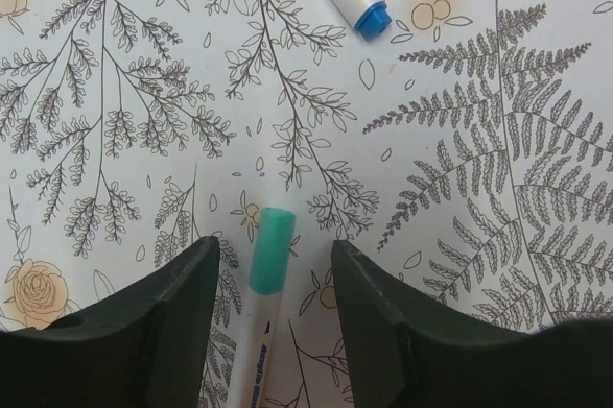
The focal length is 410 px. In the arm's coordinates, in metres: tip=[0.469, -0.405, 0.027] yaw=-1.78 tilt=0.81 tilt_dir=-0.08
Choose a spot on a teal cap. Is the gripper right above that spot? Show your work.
Teal cap: pixel (270, 252)
Going straight down, the gripper lands at: (274, 248)
Error right in the image ≈ -0.001 m
Error up in the image ≈ -0.001 m
Image right, in the arm's axes = (cos(yaw), sin(yaw)) = (cos(-1.78), sin(-1.78)) = (-0.208, -0.978)
Image up, in the arm's axes = (-sin(yaw), cos(yaw)) = (0.978, -0.208)
Move = error right · image right + error up · image up = -0.001 · (-0.208, -0.978) + (-0.001) · (0.978, -0.208) = (-0.001, 0.001) m
Target = tip + move = (0.469, -0.405) + (-0.001, 0.001) = (0.468, -0.404) m
Distance to move = √((-0.001)² + 0.001²) = 0.001 m
Lined up (within 0.02 m)? 0.001 < 0.02, so yes
